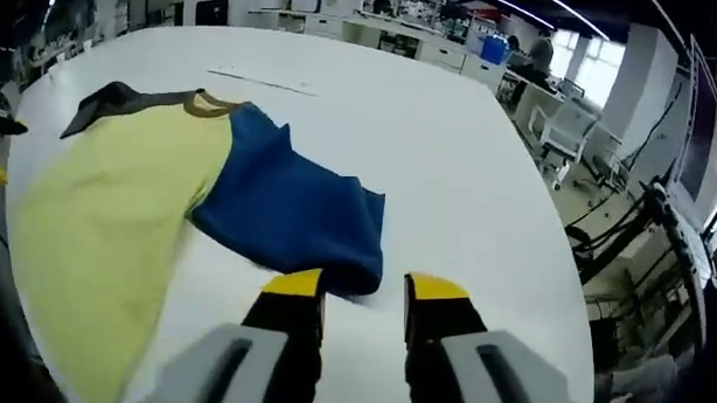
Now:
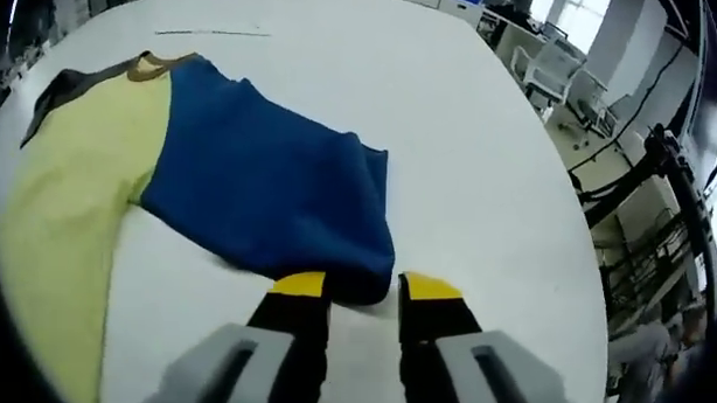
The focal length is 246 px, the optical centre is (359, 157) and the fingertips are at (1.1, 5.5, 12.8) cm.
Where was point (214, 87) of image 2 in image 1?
[264, 132]
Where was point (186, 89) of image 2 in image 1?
[243, 133]
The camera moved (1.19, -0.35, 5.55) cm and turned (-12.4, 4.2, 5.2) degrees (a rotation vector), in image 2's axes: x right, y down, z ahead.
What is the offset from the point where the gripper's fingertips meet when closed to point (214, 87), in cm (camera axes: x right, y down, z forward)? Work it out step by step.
Match in image 1: (264, 132)
Lens distortion: too large to triangulate
Depth ≈ 21.3 cm
Right of the camera ≈ -14.9 cm
Down from the camera ≈ -7.3 cm
Offset = (right, down, depth) - fingertips = (-14.9, -7.3, 21.3) - (1.1, 5.5, 12.8) = (-16.0, -12.8, 8.5) cm
Between the fingers? no
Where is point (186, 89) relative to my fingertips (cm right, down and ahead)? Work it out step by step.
Match in image 1: (243, 133)
Lens distortion: too large to triangulate
Depth ≈ 20.5 cm
Right of the camera ≈ -18.3 cm
Down from the camera ≈ -7.2 cm
Offset = (right, down, depth) - fingertips = (-18.3, -7.2, 20.5) - (1.1, 5.5, 12.8) = (-19.4, -12.7, 7.7) cm
Between the fingers? no
